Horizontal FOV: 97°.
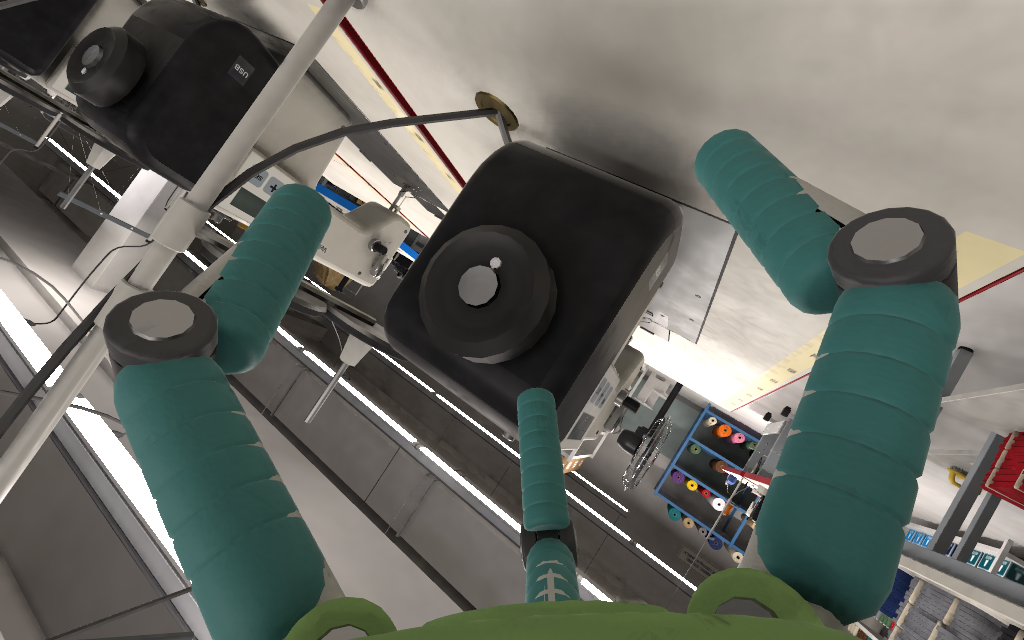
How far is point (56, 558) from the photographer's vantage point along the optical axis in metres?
2.055

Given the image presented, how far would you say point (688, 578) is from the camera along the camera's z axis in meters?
6.958

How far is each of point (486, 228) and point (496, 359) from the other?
0.084 m

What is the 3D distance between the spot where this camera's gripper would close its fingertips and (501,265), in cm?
15.4

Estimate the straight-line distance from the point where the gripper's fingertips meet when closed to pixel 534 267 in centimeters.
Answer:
14.3

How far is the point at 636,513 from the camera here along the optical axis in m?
7.398

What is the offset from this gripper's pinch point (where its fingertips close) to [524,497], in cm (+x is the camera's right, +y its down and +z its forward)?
(0.2, 6.8, 1.1)

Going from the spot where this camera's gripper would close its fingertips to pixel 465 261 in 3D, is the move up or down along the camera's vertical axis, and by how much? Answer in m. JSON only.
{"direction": "up", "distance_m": 0.024}

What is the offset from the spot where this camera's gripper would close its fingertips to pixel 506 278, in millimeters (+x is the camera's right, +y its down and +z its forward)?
(-6, -12, 149)

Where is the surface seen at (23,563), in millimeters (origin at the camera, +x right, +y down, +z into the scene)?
(-2257, 1125, 2106)

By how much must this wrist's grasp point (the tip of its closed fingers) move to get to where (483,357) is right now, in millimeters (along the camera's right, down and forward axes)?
(-19, 35, 143)

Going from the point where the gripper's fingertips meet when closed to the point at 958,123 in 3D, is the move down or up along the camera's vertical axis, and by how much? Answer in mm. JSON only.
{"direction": "up", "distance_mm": 68}

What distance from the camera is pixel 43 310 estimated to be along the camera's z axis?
10.155 ft

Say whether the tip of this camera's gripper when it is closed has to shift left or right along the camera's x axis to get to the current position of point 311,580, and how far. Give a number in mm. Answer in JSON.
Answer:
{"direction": "left", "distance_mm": 27}

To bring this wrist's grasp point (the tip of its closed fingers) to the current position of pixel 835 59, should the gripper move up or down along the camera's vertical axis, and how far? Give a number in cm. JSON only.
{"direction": "up", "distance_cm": 9.7}

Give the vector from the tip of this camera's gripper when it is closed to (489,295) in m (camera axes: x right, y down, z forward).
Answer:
(-0.016, -0.002, 0.145)

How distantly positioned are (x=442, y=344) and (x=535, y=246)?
8.3 cm

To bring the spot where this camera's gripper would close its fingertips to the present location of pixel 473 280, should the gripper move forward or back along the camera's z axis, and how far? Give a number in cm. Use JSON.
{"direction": "forward", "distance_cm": 15.0}

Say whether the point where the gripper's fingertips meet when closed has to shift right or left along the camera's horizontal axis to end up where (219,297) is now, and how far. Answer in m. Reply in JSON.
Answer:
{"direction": "left", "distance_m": 0.052}

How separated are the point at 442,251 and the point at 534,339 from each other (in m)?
0.082
